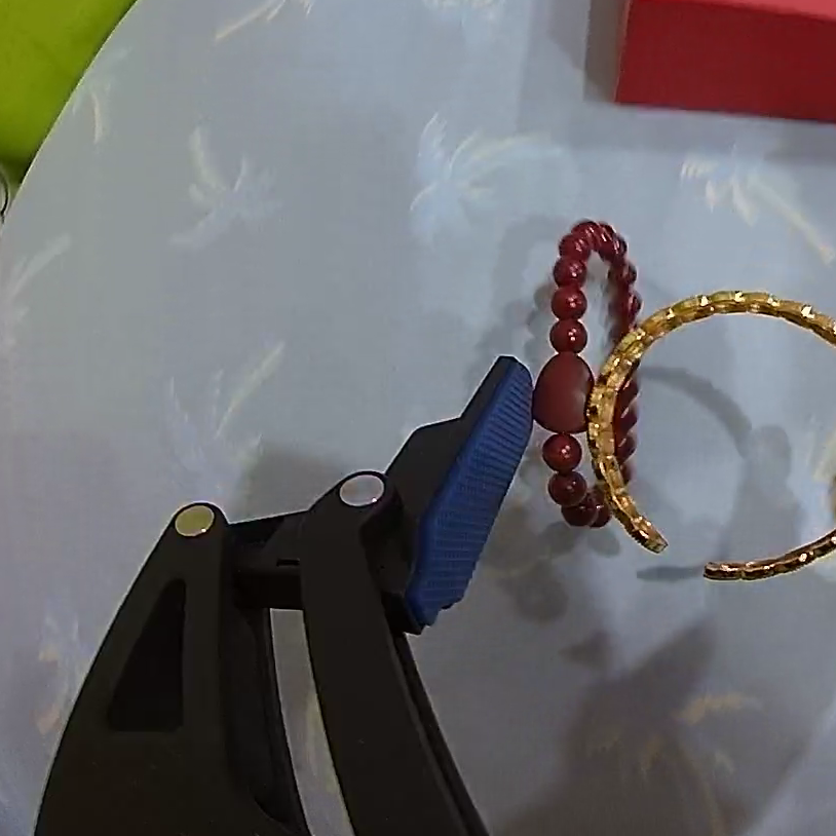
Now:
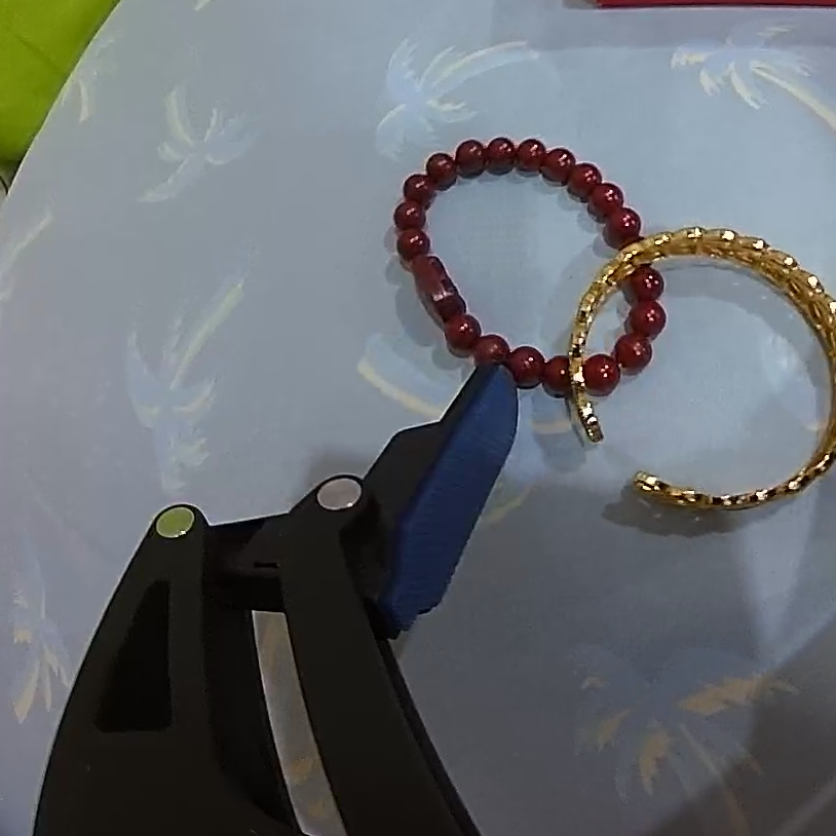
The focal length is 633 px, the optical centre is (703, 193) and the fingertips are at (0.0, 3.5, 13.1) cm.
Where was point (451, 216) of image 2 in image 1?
[482, 299]
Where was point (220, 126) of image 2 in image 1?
[250, 178]
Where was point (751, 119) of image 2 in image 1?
[745, 234]
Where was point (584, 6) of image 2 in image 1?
[603, 101]
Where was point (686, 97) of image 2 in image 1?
[691, 208]
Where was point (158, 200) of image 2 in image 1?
[187, 245]
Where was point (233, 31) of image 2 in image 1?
[257, 73]
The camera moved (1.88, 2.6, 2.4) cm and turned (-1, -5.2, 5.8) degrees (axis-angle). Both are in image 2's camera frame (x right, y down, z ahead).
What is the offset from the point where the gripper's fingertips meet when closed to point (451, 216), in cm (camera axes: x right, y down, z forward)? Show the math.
Same point in image 1: (482, 299)
Lens distortion: small
Corrected for the turn = (482, 299) rotated by (1, 5.2, -5.8) degrees = (556, 303)
Disparity in x = 556 - 451 = 105 px
Pixels from centre = 556 - 703 = -147 px
Depth = (focal length * move right - pixels from centre * move ahead) / disparity = (633 * 1.88 - (-147) * 2.4) / 105 = (1190.04 - (-352.8)) / 105 = 1542.84 / 105 = 14.7 cm
Right of the camera ≈ -6.2 cm
Down from the camera ≈ 0.6 cm
Offset = (right, down, depth) - fingertips = (-6.2, 0.6, 14.7) - (0.0, 3.5, 13.1) = (-6.2, -2.9, 1.6) cm
If I closed now, would that point be between the fingertips? no
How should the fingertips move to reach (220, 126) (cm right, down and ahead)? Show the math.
Same point in image 1: (250, 178)
Lens distortion: too large to triangulate
Depth ≈ 14.9 cm
Right of the camera ≈ -14.5 cm
Down from the camera ≈ -2.0 cm
Offset = (right, down, depth) - fingertips = (-14.5, -2.0, 14.9) - (0.0, 3.5, 13.1) = (-14.5, -5.5, 1.8) cm
If I closed now, would that point be between the fingertips? no
